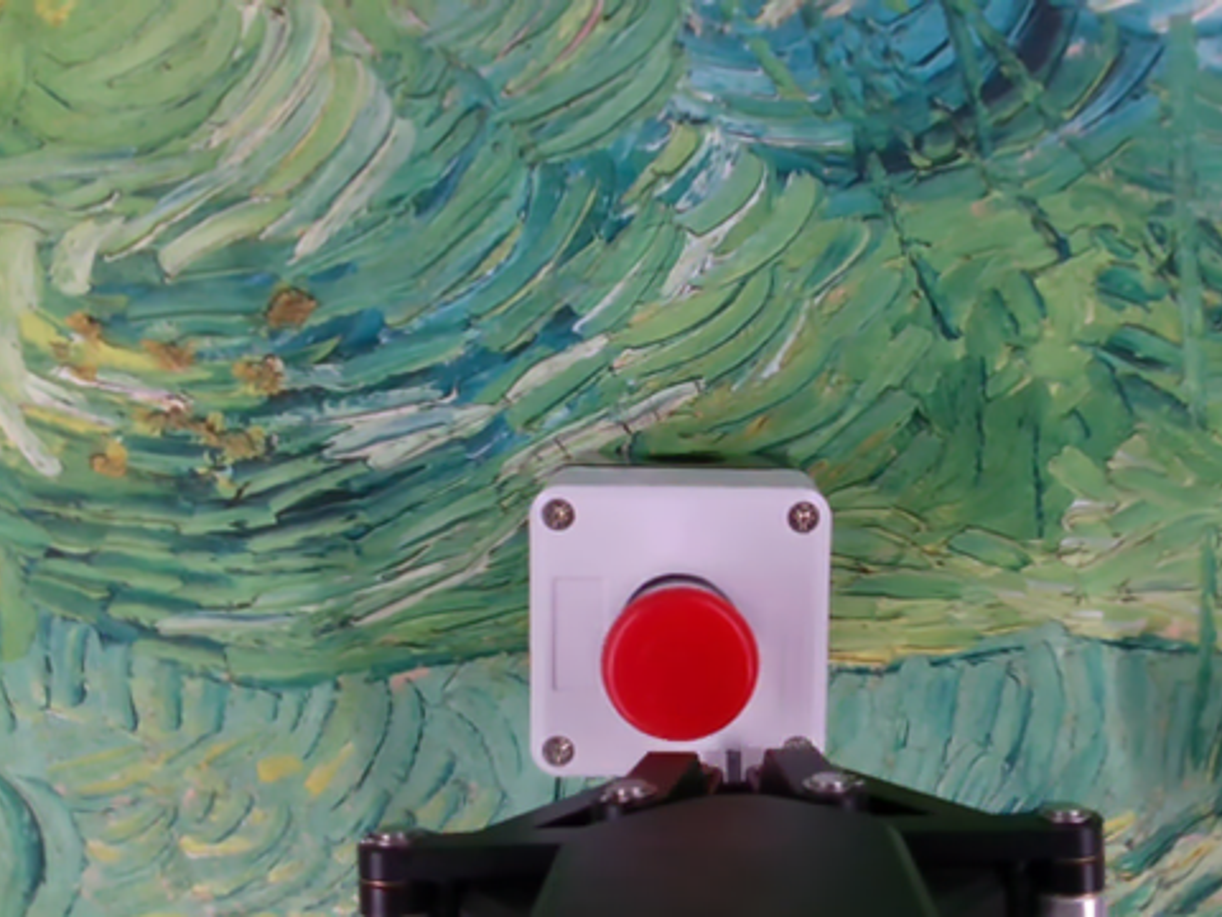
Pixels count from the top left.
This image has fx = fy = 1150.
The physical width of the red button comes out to 3.4 cm.
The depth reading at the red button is 25.4 cm.
